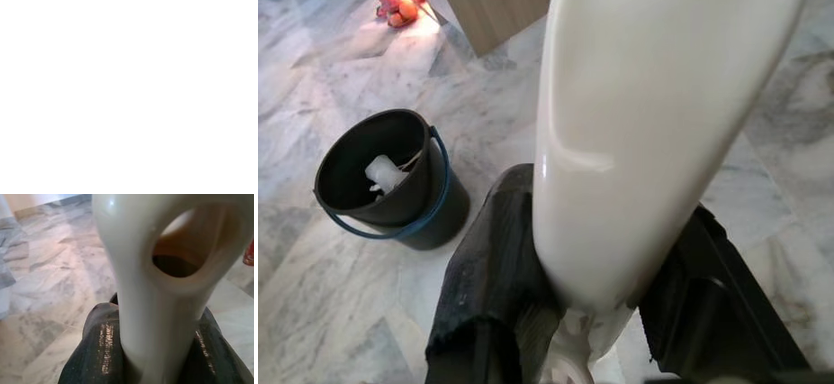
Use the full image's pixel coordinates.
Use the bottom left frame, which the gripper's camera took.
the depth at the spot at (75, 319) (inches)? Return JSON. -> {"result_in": 48}
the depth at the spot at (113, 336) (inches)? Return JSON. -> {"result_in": 3}
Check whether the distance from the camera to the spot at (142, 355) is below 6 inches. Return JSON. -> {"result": true}
